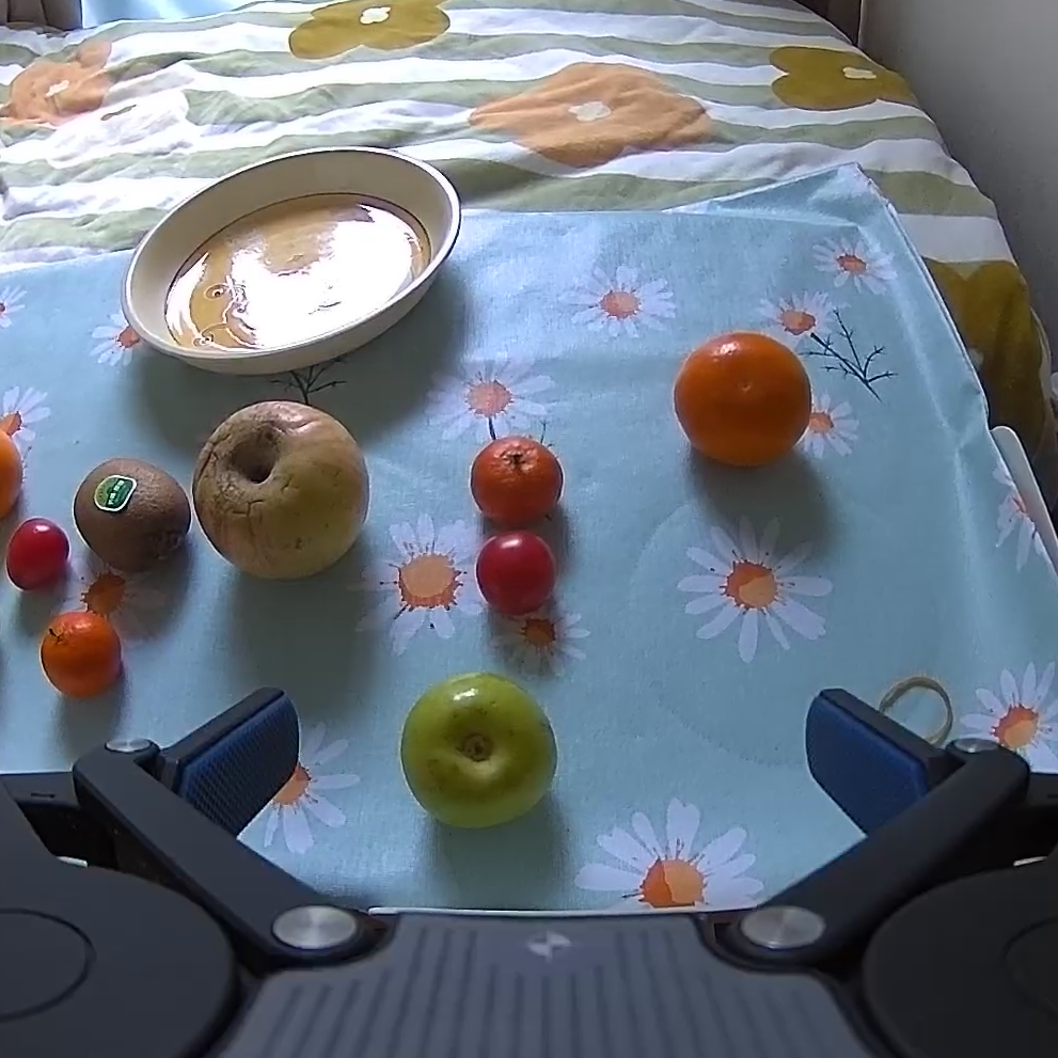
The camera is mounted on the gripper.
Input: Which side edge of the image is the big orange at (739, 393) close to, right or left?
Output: right
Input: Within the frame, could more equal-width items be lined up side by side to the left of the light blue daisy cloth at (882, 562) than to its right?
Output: yes
